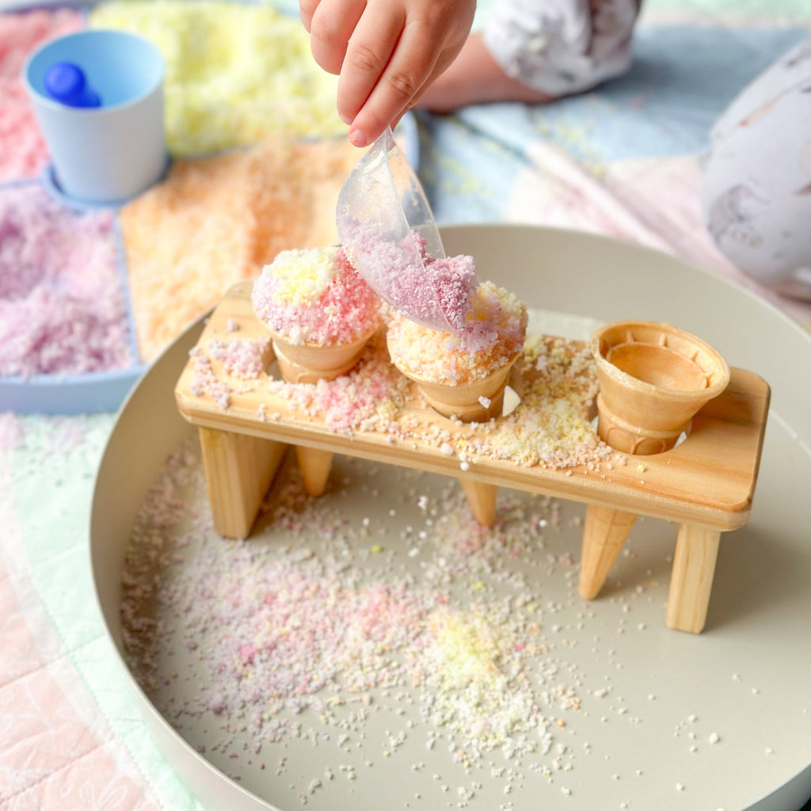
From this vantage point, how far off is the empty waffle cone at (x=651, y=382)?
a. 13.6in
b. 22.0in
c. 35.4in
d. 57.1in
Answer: b.
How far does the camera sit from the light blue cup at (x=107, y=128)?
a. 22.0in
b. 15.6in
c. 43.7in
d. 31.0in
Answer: d.
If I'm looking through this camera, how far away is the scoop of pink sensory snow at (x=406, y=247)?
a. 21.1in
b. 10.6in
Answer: a.
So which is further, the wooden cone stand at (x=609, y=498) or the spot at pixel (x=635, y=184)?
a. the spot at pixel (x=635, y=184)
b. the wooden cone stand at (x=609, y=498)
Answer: a.
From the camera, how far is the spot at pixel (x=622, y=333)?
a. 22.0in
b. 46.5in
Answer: a.
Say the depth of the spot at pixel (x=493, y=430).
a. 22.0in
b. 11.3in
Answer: a.
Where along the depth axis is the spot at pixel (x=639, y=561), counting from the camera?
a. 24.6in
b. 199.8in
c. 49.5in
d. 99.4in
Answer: a.
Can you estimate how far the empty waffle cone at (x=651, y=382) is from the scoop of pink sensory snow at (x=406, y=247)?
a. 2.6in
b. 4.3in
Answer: b.
